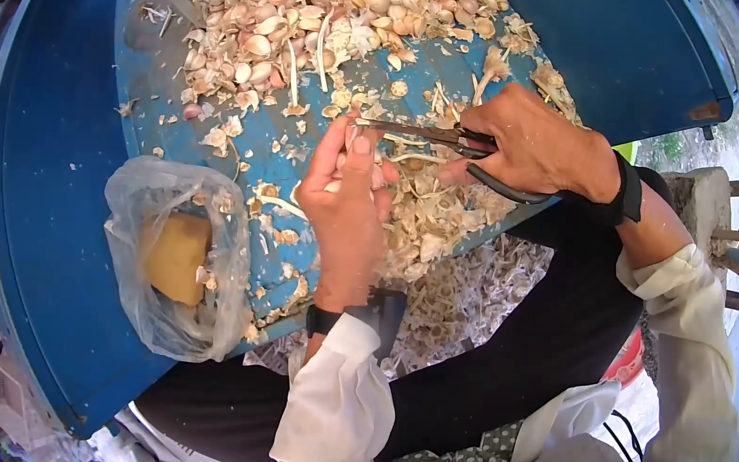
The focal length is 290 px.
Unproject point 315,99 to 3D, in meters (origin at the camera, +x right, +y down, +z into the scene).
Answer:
(-0.061, -0.152, 0.308)

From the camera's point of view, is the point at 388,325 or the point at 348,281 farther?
the point at 388,325

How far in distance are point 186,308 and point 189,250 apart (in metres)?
0.07

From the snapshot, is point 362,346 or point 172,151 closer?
point 362,346

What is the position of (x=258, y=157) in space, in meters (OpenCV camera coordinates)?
(-0.127, -0.085, 0.310)

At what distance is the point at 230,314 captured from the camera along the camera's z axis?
27.5cm

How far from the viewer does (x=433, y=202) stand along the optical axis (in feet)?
0.96

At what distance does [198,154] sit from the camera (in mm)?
309

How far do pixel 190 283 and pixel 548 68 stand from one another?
528 mm

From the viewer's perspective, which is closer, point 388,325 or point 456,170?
point 456,170

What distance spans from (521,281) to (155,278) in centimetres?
67.4

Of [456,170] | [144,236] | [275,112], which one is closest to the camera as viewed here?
[456,170]

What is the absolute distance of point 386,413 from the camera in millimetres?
236

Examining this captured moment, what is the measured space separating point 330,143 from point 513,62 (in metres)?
0.27

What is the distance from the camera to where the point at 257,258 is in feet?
1.03

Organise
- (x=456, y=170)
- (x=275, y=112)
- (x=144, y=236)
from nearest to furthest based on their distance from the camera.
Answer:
(x=456, y=170), (x=144, y=236), (x=275, y=112)

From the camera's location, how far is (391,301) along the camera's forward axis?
10.96 inches

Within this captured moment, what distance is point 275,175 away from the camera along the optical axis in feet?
1.02

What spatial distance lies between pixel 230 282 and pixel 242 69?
24.2 cm

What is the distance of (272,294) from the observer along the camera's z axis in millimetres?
315

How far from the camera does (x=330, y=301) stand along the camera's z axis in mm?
233

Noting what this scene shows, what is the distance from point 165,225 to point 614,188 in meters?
0.43

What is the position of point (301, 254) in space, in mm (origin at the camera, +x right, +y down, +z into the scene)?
(-76, 26, 316)
